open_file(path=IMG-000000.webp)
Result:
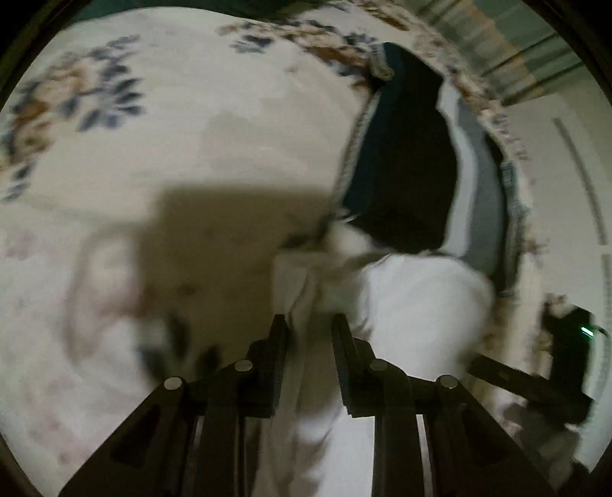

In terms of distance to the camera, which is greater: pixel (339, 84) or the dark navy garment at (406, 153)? Pixel (339, 84), I'd say.
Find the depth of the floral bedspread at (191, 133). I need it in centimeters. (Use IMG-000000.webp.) It's about 10.9 centimeters away.
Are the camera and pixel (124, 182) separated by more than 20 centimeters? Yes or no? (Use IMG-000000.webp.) no
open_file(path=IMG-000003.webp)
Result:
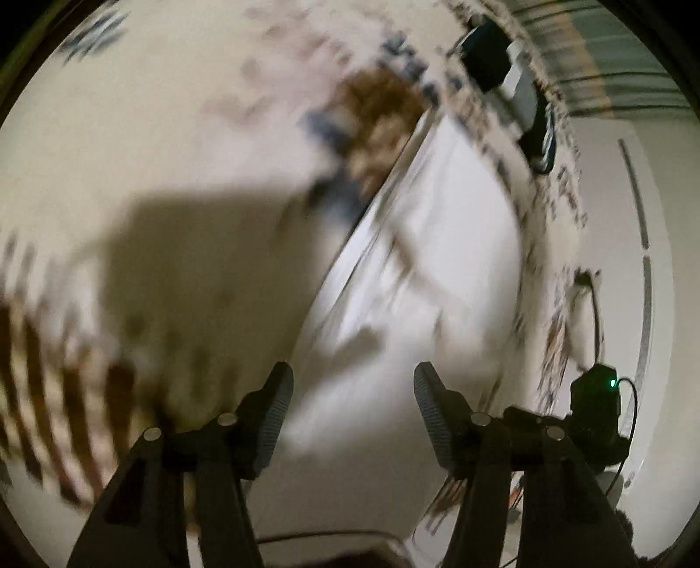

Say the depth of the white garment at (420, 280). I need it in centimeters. 19.5 centimeters or so.
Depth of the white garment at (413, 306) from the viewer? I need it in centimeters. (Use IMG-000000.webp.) Its depth is about 16.4 centimeters.
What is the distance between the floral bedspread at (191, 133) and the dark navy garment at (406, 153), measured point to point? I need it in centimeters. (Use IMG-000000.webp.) About 12.8 centimeters.
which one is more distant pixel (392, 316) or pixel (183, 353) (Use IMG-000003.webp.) pixel (392, 316)
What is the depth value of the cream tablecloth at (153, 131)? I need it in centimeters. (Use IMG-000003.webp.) Around 8.9 centimeters.
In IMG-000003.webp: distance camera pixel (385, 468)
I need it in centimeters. Somewhere near 19.6 centimeters.
